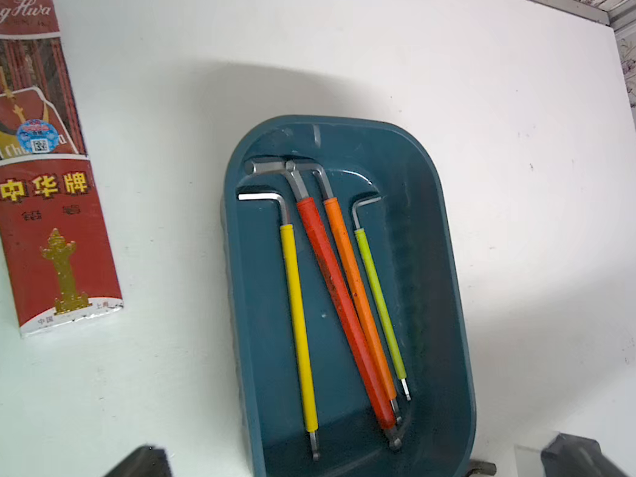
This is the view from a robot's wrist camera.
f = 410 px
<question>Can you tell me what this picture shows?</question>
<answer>It shows a dark teal plastic tray holding hex keys with coloured sleeves, on a white surface beside a red box with Chinese lettering.</answer>
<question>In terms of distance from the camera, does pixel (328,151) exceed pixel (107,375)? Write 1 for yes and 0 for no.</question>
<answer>1</answer>
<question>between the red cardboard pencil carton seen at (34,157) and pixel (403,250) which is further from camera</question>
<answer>pixel (403,250)</answer>
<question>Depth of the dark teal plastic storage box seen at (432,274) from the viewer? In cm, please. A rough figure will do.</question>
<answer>32</answer>
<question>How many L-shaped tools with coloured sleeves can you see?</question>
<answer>There are four of them.</answer>
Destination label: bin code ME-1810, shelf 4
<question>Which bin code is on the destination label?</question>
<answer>The bin code is ME-1810.</answer>
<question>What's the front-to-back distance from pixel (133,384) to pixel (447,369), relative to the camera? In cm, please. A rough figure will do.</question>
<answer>5</answer>
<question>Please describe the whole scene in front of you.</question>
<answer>A dark teal plastic tray sits on a white tabletop, holding yellow, red, orange and lime-green hex keys. To its left is a red box with gold Chinese characters and a picture of a gold column. Dark gripper tips poke in at the bottom edge of the view.</answer>
